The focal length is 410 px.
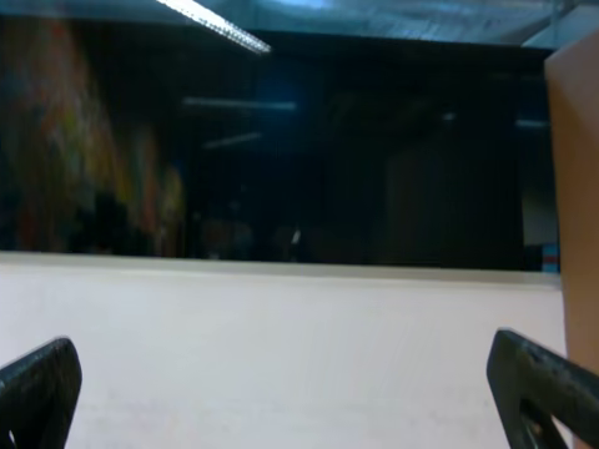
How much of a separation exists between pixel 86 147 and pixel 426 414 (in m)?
0.728

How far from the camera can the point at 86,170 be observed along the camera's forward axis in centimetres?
66.8

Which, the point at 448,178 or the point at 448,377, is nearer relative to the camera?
the point at 448,377

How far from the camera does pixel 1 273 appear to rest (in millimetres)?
624

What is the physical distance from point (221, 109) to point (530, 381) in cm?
68.6

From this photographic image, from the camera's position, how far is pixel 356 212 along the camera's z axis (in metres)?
0.721

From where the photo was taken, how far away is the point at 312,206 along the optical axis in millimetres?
712

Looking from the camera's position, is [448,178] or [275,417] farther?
[448,178]

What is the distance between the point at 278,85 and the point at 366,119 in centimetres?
16.7

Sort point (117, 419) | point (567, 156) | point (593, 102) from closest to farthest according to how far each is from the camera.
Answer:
point (117, 419) < point (593, 102) < point (567, 156)

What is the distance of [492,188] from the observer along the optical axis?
75.3 cm

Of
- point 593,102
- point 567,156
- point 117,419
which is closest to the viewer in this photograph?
point 117,419

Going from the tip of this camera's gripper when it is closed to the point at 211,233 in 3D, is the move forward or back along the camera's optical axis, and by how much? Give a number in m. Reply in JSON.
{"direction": "forward", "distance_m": 0.593}

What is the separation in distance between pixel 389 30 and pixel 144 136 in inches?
19.00

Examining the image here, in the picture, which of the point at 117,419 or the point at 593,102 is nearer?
the point at 117,419

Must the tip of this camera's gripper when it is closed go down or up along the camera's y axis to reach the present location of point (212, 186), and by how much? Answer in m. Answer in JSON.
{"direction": "up", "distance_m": 0.100}

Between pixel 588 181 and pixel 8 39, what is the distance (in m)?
1.002

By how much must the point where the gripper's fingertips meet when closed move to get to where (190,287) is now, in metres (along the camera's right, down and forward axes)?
(-0.174, 0.069, 0.559)

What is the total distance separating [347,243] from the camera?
0.716 meters

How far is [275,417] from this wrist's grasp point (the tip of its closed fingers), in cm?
62.8

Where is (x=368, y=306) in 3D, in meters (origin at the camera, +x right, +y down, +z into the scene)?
(0.114, 0.136, 0.684)

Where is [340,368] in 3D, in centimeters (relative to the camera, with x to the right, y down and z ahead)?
(6.6, 23.8, 67.3)

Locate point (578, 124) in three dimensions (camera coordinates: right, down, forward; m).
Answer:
(0.466, -0.168, 0.698)

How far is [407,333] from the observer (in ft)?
2.261

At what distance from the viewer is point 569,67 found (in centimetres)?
71.6

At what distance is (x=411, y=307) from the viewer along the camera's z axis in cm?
69.2

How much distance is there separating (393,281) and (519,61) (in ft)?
1.560
